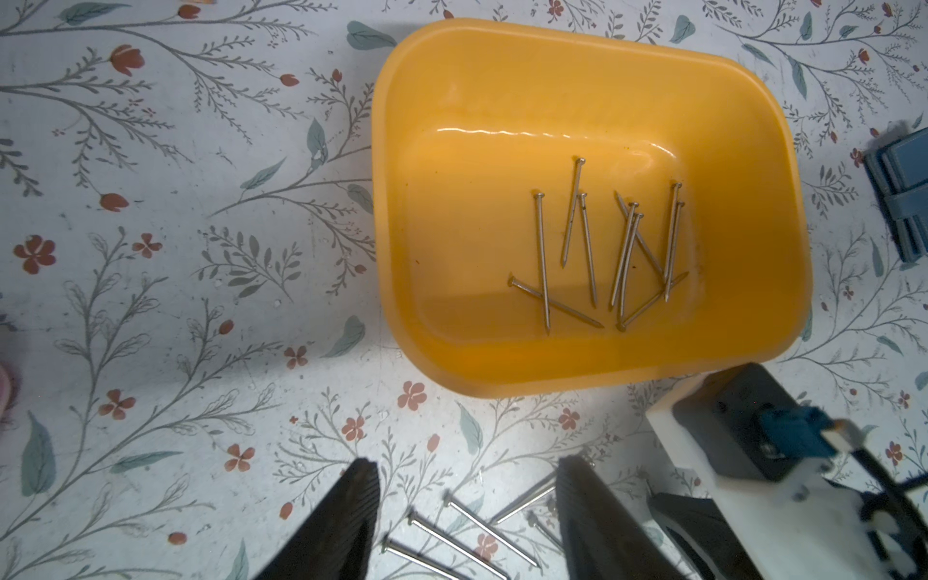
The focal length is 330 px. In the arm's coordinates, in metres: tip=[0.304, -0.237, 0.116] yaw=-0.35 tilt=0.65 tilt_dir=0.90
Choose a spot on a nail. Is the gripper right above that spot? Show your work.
Nail: pixel (520, 284)
Spot straight below the gripper: (422, 405)
Error right in the image ≈ 0.061 m
Error up in the image ≈ 0.069 m
Image right, in the arm's axes = (cos(yaw), sin(yaw)) = (cos(-0.35), sin(-0.35)) = (0.939, -0.343)
Image up, in the arm's axes = (-sin(yaw), cos(yaw)) = (0.343, 0.939)
Move = error right × image right + error up × image up = 0.061 × (0.939, -0.343) + 0.069 × (0.343, 0.939) = (0.081, 0.044) m
Target = tip + move = (0.304, -0.237) + (0.081, 0.044) = (0.385, -0.193) m
Length of the move = √(0.081² + 0.044²) = 0.092 m
Lined up (within 0.02 m)? 0.092 ≥ 0.02, so no
